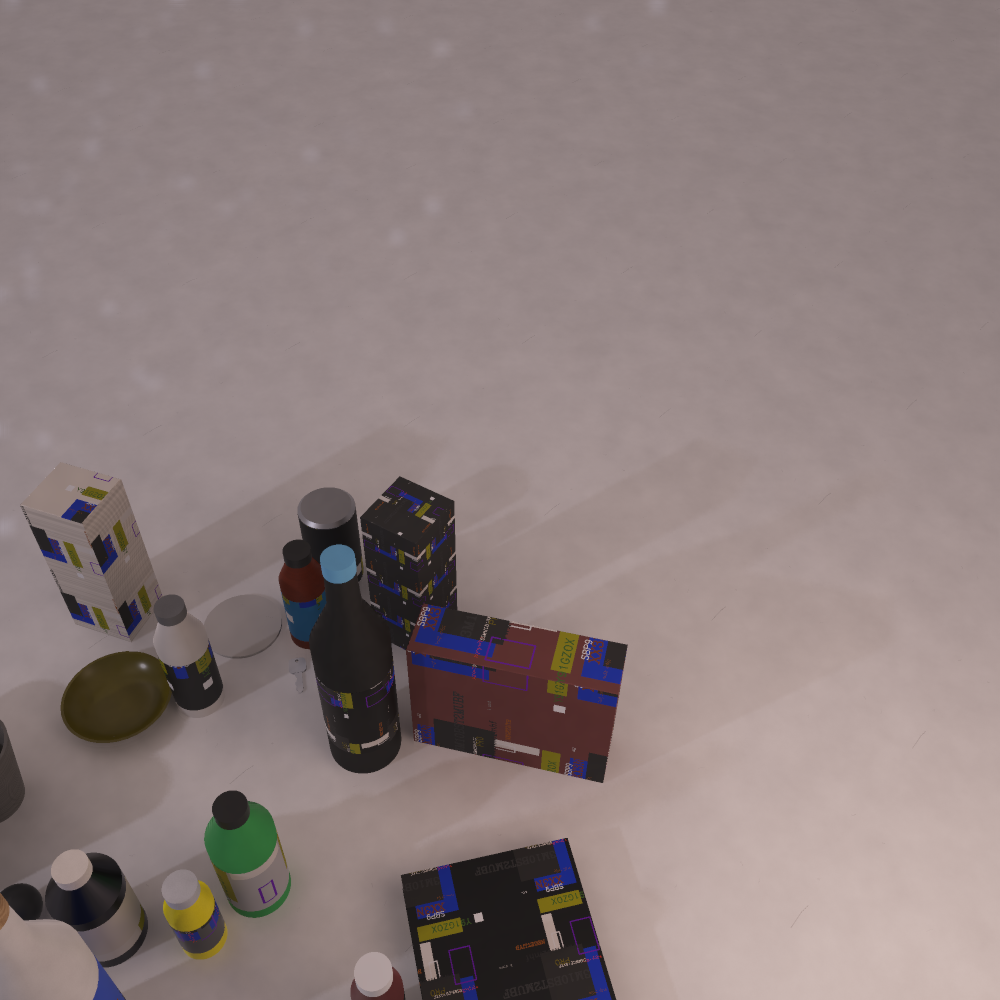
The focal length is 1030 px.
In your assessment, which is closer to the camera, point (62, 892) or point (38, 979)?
point (38, 979)

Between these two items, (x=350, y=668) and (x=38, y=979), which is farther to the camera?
(x=350, y=668)

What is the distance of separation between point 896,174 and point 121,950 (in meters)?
1.824

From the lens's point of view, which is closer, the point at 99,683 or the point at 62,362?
the point at 99,683

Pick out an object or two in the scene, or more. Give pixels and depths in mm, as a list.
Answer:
- bottle (187, 658): 1047 mm
- bowl (115, 697): 1134 mm

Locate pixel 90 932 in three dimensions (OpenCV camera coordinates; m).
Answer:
(-0.351, 0.370, 0.884)

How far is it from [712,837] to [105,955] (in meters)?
0.580

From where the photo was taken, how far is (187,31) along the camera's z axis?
2386mm

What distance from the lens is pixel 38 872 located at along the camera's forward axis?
1001 millimetres

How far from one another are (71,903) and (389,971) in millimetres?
279

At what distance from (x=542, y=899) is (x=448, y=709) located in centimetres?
20.2

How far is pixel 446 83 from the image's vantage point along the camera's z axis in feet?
7.265

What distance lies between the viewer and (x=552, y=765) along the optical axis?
107.2 cm

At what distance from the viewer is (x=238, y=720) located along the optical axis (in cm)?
112.1

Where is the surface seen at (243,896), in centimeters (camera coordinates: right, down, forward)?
(-23.3, 36.0, 93.8)

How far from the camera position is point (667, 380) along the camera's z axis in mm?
1531

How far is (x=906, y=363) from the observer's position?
1566 millimetres

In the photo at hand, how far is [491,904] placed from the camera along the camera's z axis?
3.127 ft
